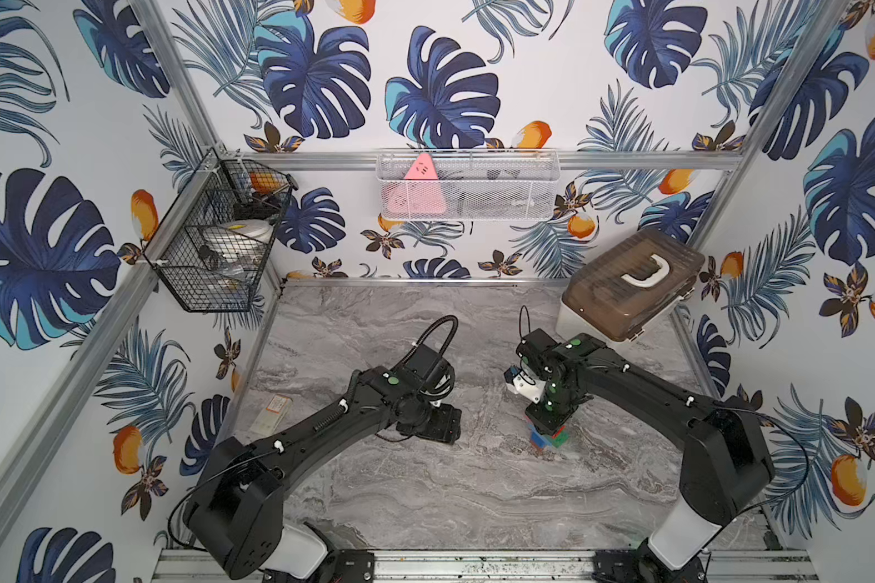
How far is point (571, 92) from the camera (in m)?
0.858
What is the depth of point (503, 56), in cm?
80.4
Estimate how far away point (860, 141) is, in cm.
68.9
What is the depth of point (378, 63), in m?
0.809
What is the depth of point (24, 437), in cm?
51.6
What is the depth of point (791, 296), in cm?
83.2
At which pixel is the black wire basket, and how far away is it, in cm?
(211, 252), 84.0 cm
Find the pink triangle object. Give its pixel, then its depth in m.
(414, 194), 0.899 m
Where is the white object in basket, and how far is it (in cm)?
(240, 242), 81.7 cm
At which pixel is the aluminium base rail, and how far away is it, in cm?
(564, 578), 77.3 cm
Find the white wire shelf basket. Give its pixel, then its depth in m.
(479, 184), 1.035 m
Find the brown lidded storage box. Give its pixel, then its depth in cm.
(629, 289), 92.7 cm
